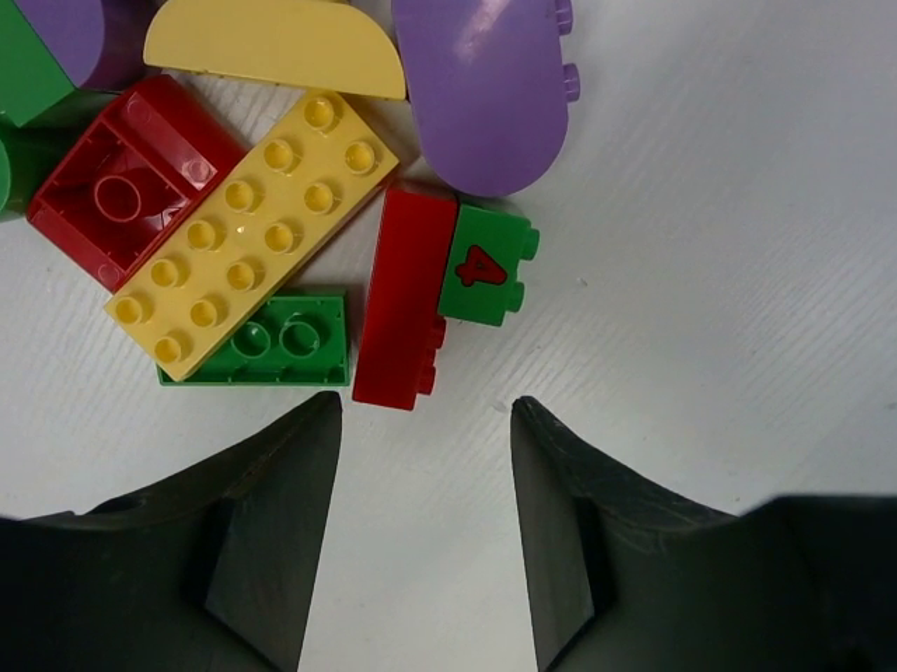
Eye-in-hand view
> What is the longest measurement of the green lego brick near (x=481, y=287) (millimeters)? Roughly is fine.
Around 32mm.
> For a two-finger grasp, how wide is the green lego brick near (x=481, y=287) (millimeters)? Roughly is fine.
Around 20mm.
> How far is the green lego brick near (x=481, y=287) from me, looking through this camera (millimeters)? Roughly is fine.
Around 155mm.
